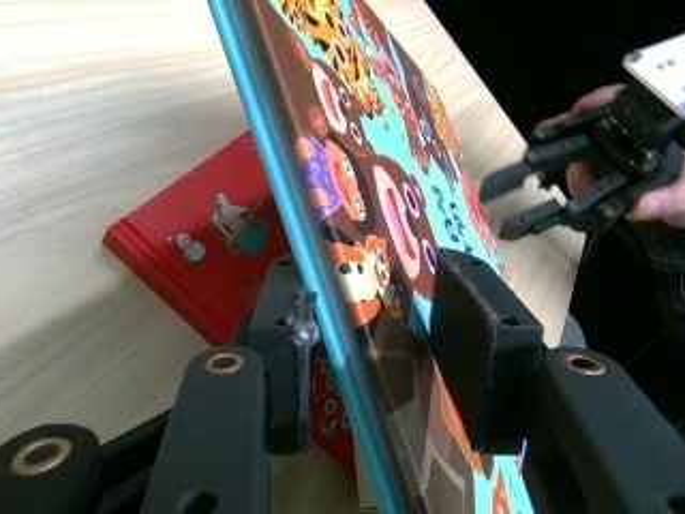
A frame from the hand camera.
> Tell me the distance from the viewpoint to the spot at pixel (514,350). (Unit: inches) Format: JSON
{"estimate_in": 2.9}
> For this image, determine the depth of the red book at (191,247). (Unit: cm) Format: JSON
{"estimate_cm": 19.2}
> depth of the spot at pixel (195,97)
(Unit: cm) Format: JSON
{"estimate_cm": 24.3}
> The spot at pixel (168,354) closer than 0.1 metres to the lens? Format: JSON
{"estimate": false}
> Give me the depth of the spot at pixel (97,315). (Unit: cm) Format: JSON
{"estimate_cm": 16.8}
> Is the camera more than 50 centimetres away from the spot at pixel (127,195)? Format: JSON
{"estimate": false}
